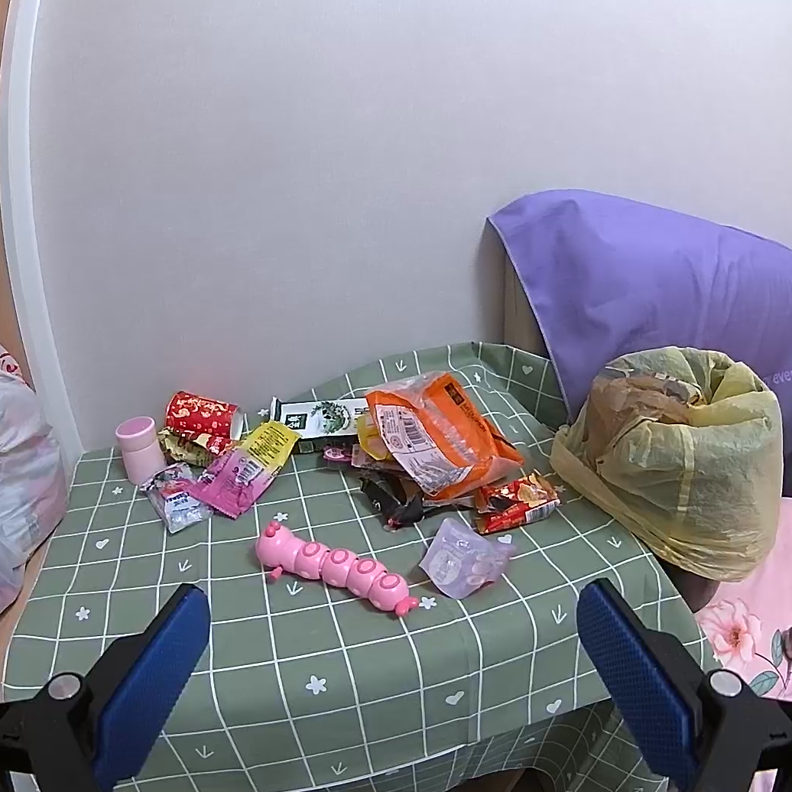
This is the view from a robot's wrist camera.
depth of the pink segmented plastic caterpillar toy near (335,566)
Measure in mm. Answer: ~363mm
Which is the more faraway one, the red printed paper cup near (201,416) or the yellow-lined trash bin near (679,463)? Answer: the red printed paper cup
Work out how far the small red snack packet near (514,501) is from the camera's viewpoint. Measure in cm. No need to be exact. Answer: ~43cm
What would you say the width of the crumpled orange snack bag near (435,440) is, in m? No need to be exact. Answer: ~0.14m
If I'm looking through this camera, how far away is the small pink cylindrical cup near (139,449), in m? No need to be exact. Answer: ~0.48m
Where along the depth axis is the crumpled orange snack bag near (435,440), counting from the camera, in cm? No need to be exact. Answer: ~49cm
